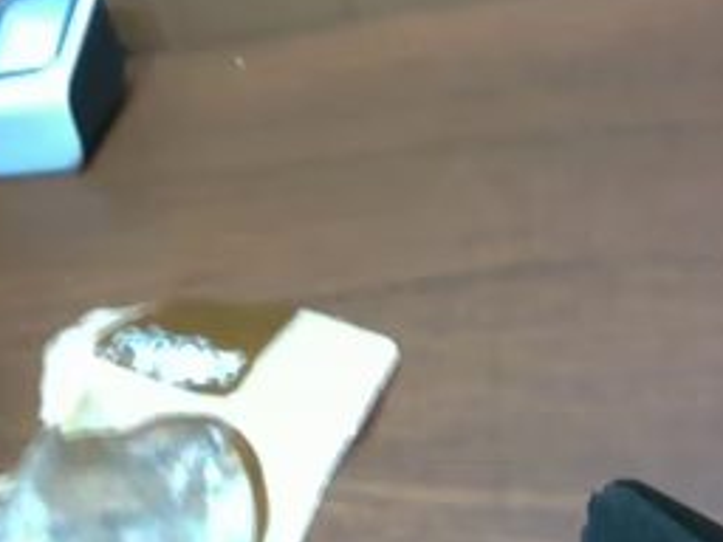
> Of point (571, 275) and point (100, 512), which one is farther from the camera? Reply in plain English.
Point (571, 275) lies farther out.
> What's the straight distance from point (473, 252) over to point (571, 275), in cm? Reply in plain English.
Estimated: 4.4 cm.
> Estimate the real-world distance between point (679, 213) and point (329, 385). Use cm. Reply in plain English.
Best guess: 17.4 cm.
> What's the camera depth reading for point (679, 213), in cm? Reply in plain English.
Roughly 43.2 cm.
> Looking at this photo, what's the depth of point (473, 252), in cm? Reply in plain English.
Looks like 43.8 cm.
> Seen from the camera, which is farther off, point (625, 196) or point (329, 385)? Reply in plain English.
Point (625, 196) sits farther back.
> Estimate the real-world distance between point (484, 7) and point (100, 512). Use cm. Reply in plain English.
About 42.5 cm.
